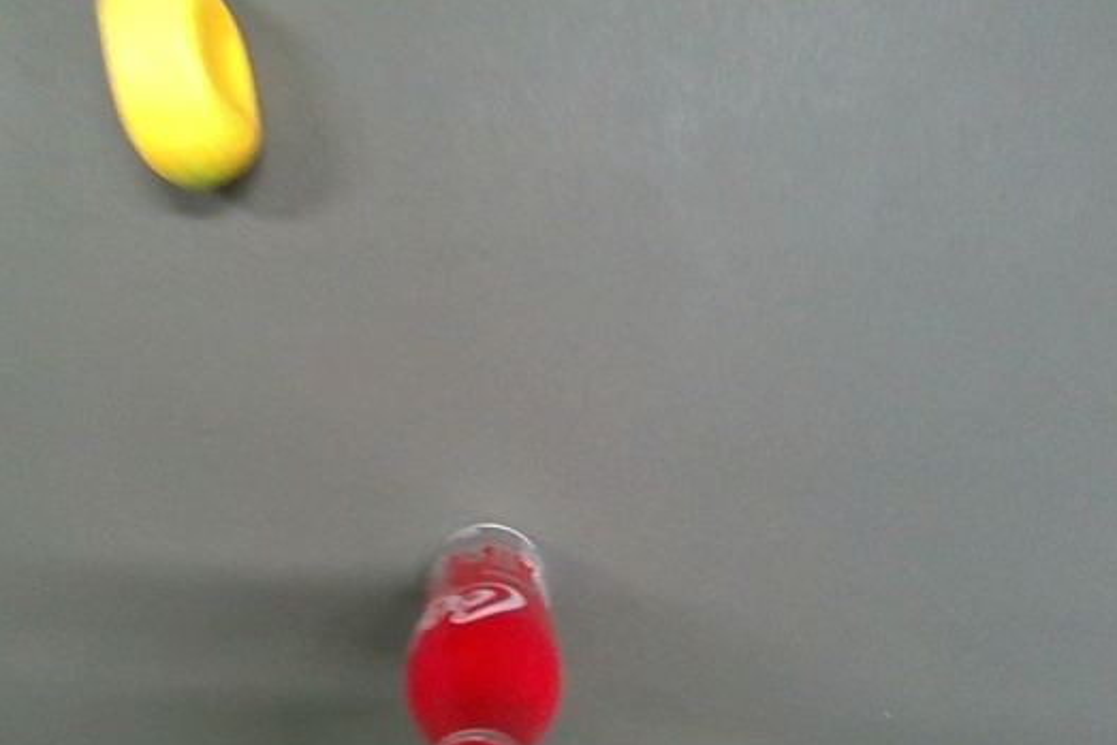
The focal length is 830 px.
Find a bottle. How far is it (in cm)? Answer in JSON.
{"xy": [483, 696], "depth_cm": 24.1}
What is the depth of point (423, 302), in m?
0.35
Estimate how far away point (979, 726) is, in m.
0.39
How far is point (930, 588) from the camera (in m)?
0.38
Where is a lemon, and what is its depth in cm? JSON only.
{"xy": [180, 82], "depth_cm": 28.2}
